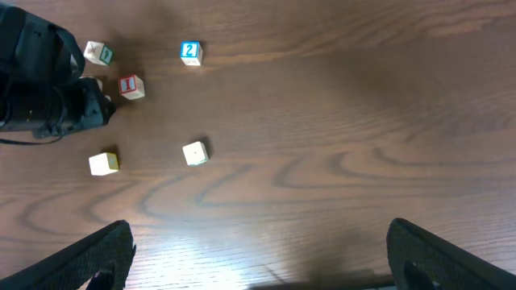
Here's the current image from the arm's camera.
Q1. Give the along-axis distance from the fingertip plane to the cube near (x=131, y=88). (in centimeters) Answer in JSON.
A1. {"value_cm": 36.6}

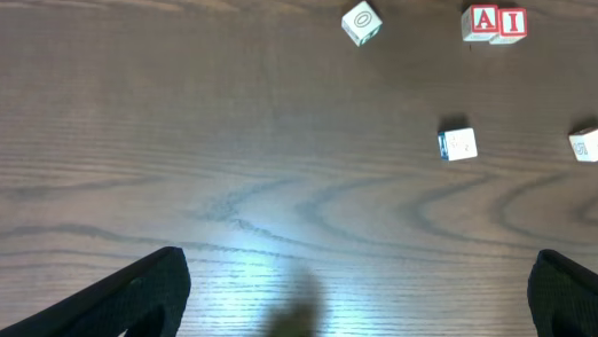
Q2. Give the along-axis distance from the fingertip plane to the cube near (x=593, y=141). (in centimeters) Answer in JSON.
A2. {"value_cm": 28.0}

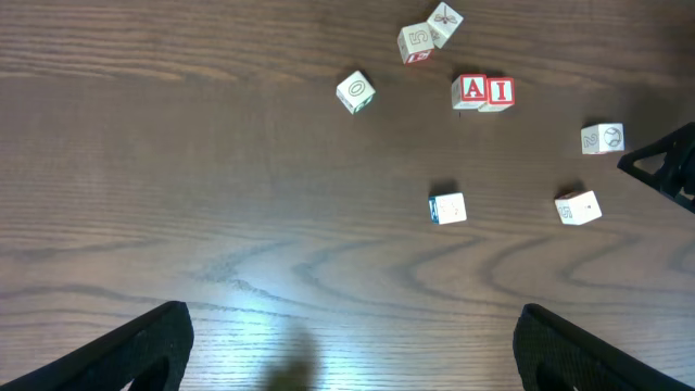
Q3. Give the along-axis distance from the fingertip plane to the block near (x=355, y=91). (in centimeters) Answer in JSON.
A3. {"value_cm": 31.6}

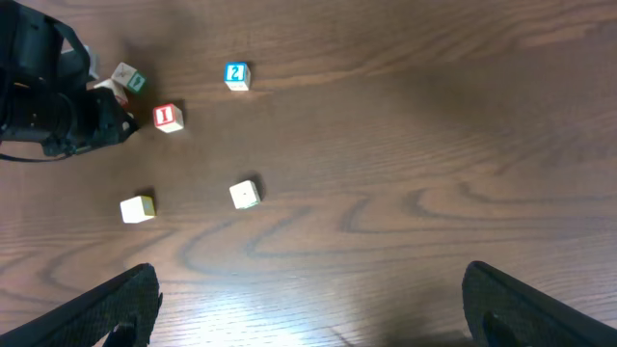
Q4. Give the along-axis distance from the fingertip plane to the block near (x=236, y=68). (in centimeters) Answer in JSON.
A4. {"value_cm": 40.3}

